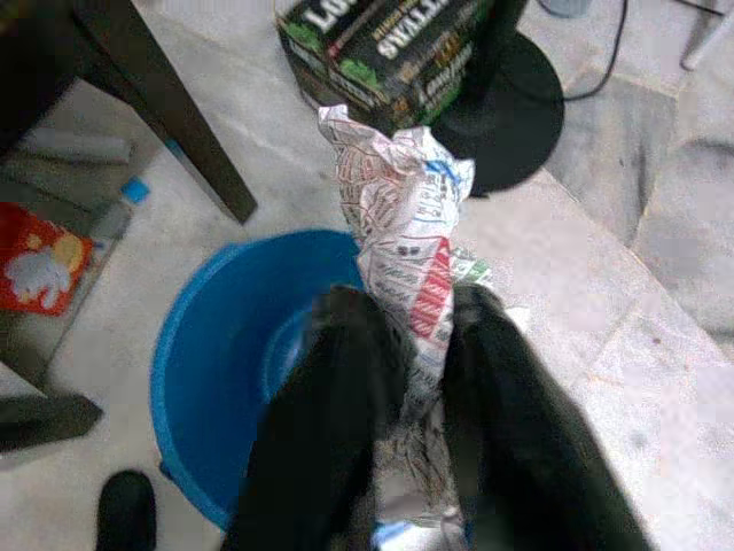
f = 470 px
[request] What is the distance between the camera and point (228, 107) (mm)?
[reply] About 693 mm.
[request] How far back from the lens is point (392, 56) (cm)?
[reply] About 53.4 cm.
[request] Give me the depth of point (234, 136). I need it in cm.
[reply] About 68.5 cm.
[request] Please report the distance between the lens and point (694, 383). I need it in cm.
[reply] About 63.0 cm.
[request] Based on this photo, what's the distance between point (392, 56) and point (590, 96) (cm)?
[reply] About 36.1 cm.
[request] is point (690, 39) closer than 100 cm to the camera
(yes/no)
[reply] Yes.
